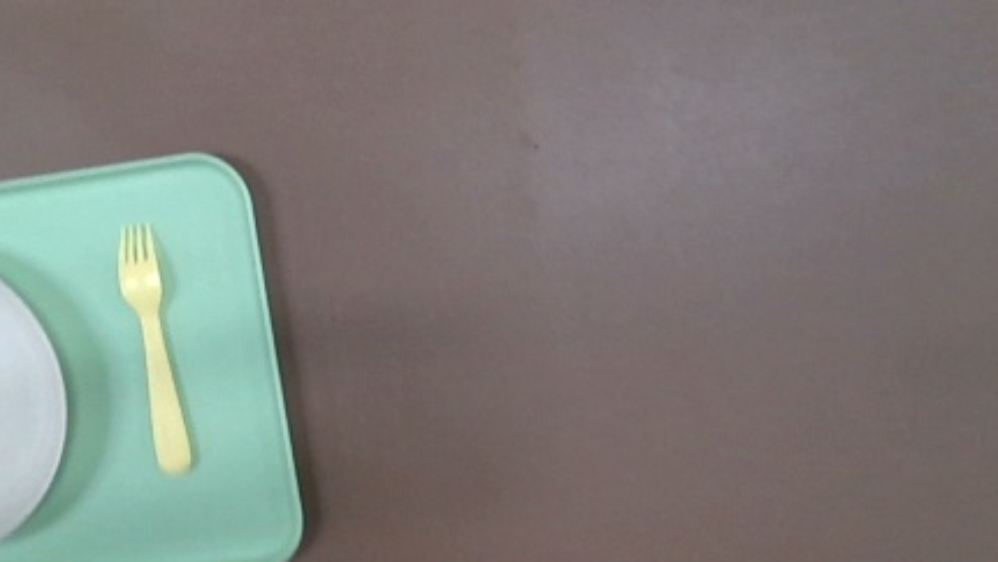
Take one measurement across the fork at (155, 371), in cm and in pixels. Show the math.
Actual size ≈ 15.8 cm
Endpoints: (130, 226), (174, 473)
Size in pixels = √((174 - 130)² + (473 - 226)²) = 251 px
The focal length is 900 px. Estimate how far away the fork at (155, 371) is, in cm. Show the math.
Depth = focal length · actual size / size in pixels = 900 · 15.8 / 251 = 56.7 cm
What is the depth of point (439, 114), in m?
0.543
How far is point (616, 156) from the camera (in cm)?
54.2
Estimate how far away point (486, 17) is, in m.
0.534
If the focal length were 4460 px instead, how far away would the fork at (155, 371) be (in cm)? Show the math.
Depth = focal length · actual size / size in pixels = 4460 · 15.8 / 251 = 280.7 cm
